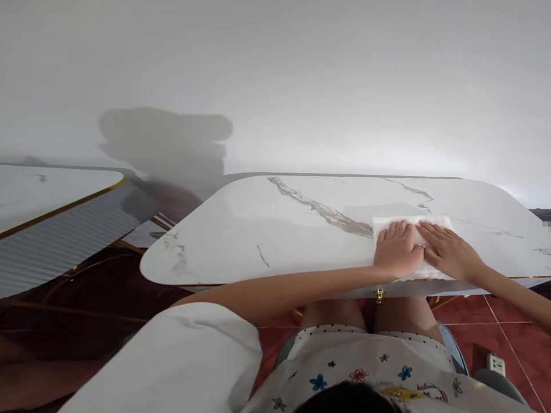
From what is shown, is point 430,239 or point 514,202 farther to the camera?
point 514,202

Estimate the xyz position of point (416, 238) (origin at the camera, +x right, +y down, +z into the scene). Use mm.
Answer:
(242, 82, 274)

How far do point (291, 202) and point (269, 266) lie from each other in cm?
21.9

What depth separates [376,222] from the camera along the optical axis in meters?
0.334

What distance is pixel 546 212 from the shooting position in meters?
0.406

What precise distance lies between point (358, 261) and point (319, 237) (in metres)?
0.105

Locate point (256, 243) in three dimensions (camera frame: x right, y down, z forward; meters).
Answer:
(-0.032, 0.094, 0.413)

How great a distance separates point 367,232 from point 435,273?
6.42 inches

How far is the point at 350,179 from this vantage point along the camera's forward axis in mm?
547

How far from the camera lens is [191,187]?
96.8 centimetres

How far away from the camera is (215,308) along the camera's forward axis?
0.773 ft

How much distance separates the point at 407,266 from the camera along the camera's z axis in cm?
21.7

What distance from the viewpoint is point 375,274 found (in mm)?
218

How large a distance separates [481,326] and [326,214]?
121.4 cm

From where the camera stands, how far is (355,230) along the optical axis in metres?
0.367

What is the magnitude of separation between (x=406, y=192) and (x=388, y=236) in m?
0.243

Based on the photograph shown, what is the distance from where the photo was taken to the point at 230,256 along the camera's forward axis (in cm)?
40.4

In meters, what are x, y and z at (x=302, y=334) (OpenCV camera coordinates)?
(0.058, 0.408, 0.469)

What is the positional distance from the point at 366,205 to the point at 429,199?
0.616 feet
